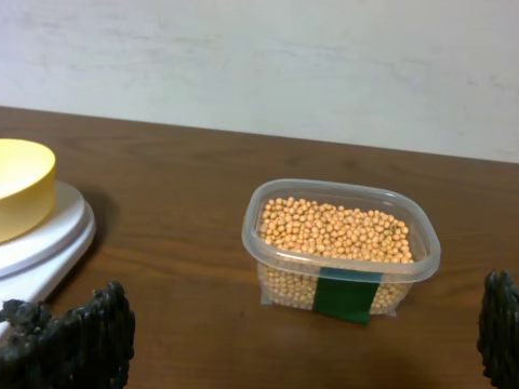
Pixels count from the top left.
Of the two candidates, the white scale seen at (16, 269) and the pale yellow bowl seen at (4, 166), the one nearest the TCP is the white scale.
